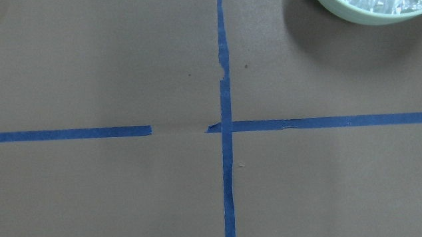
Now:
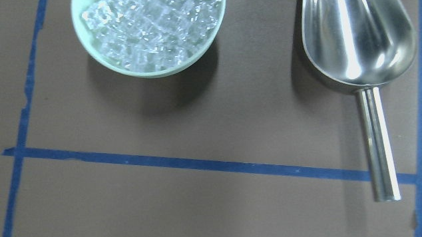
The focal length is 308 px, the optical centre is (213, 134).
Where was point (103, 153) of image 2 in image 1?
[321, 117]
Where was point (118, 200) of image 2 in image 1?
[346, 166]
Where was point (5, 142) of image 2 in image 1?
[208, 118]
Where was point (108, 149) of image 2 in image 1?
[326, 112]
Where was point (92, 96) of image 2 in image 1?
[297, 57]
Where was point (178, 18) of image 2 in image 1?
out of view
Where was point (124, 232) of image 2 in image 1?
[360, 198]
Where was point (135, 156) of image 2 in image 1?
[357, 115]
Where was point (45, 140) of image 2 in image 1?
[253, 111]
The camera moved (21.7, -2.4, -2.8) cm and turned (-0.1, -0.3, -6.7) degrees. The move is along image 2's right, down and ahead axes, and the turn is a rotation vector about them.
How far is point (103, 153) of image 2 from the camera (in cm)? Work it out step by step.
Match in image 1: (321, 117)
Lens distortion: small
Corrected for the turn = (321, 117) rotated by (0.1, 0.3, 6.7) degrees = (324, 129)
Disparity in x = 324 − 103 = 221 px
Pixels from centre = 324 − 213 = 111 px
Depth = (focal length × move right − pixels from centre × move ahead) / disparity = (308 × 21.7 − 111 × (-2.8)) / 221 = (6683.6 − (-310.8)) / 221 = 6994.4 / 221 = 31.6 cm
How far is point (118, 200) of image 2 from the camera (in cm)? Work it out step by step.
Match in image 1: (346, 166)
Lens distortion: small
Corrected for the turn = (346, 166) rotated by (0.1, 0.3, 6.7) degrees = (343, 181)
Disparity in x = 343 − 118 = 225 px
Pixels from centre = 343 − 213 = 130 px
Depth = (focal length × move right − pixels from centre × move ahead) / disparity = (308 × 21.7 − 130 × (-2.8)) / 225 = (6683.6 − (-364)) / 225 = 7047.6 / 225 = 31.3 cm
